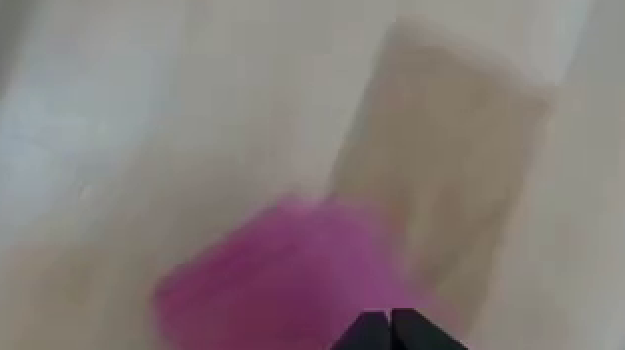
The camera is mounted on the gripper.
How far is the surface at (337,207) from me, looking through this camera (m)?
Its depth is about 0.164 m.
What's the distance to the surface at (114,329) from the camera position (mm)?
The surface at (114,329) sits about 155 mm away.
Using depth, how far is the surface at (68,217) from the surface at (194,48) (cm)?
The distance is about 5.0 cm.
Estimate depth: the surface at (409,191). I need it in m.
About 0.167 m.
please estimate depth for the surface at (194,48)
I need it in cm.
It's about 15.9 cm away.
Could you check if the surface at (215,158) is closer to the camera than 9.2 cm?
No.
